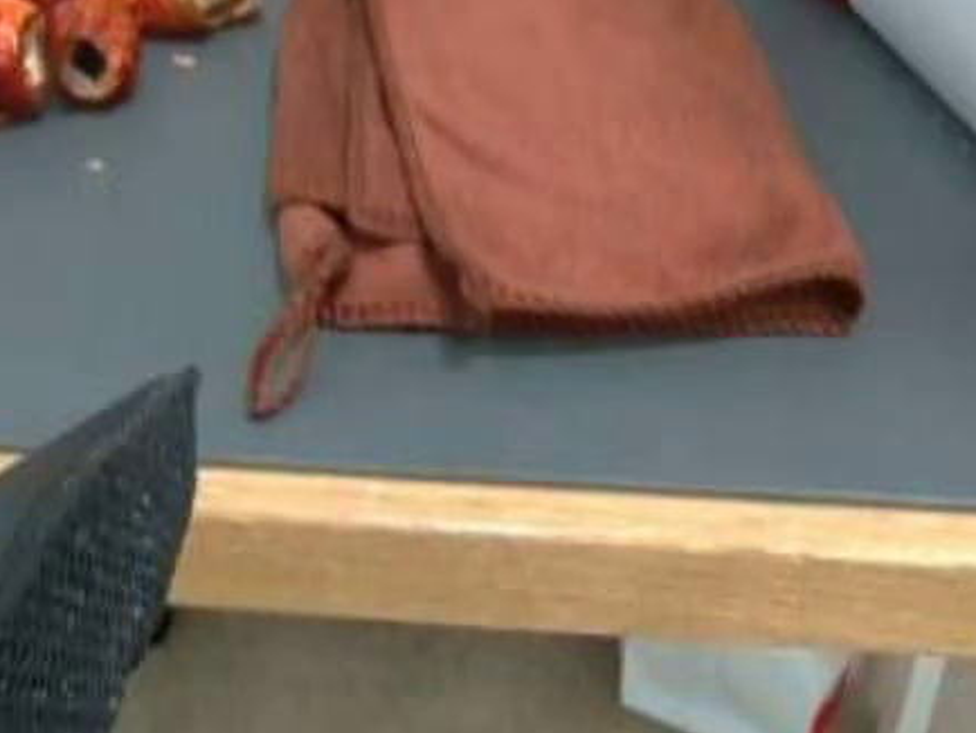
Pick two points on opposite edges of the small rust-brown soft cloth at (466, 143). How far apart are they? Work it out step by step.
True size ~ 15.2 cm
Edge pixels: (271, 171), (778, 99)
Size in the image = sqrt((778 - 271)**2 + (171 - 99)**2) = 512 px
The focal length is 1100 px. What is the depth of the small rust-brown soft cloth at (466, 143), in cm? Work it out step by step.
Distance from the camera = focal length * true size / size in the image = 1100 * 15.2 / 512 = 32.7 cm
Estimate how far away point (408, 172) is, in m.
0.298
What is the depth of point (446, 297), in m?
0.275
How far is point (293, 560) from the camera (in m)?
0.234
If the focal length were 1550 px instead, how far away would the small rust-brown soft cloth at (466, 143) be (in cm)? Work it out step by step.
Distance from the camera = focal length * true size / size in the image = 1550 * 15.2 / 512 = 46.0 cm
